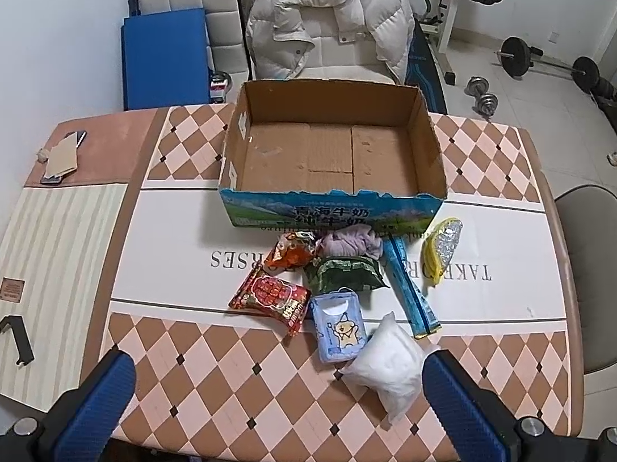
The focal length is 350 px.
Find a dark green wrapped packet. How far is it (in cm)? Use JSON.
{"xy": [344, 273], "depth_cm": 46.9}
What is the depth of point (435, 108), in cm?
141.9
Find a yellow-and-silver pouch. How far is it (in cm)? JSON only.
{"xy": [443, 247], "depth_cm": 49.0}
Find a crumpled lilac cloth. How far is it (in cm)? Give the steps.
Location: (352, 241)
Opposite edges: (319, 240), (382, 243)
Size in pixels = sqrt((382 - 319)^2 + (243 - 240)^2) = 63 px
Real size ≈ 9.3 cm
Distance from the camera = focal length * real size / size in pixels = 350 * 9.3 / 63 = 51.7 cm
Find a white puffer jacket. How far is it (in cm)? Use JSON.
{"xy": [329, 26], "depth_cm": 100.0}
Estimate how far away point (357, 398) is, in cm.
43.9
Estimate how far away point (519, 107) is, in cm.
157.0
